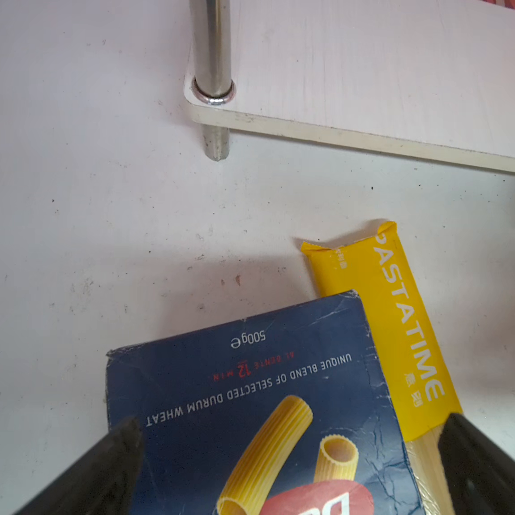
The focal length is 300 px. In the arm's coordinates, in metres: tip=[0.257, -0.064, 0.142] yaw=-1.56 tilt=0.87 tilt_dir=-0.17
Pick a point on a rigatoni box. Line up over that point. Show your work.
Rigatoni box: pixel (258, 400)
Spot straight below the gripper: (261, 421)
Offset right in the picture ≈ -0.002 m
Offset up in the picture ≈ 0.010 m
Picture right, in the arm's axes = (cos(yaw), sin(yaw)) = (cos(-1.56), sin(-1.56)) = (0.011, -1.000)
Picture up, in the arm's axes = (-sin(yaw), cos(yaw)) = (1.000, 0.011)
Move = offset right * picture right + offset up * picture up = -0.002 * (0.011, -1.000) + 0.010 * (1.000, 0.011) = (0.010, 0.002) m
Target = tip + move = (0.257, -0.064) + (0.010, 0.002) = (0.267, -0.062) m
Length of the move = sqrt(0.010^2 + 0.002^2) = 0.010 m
Lined up to begin with (within 0.02 m)? 0.010 < 0.02, so yes
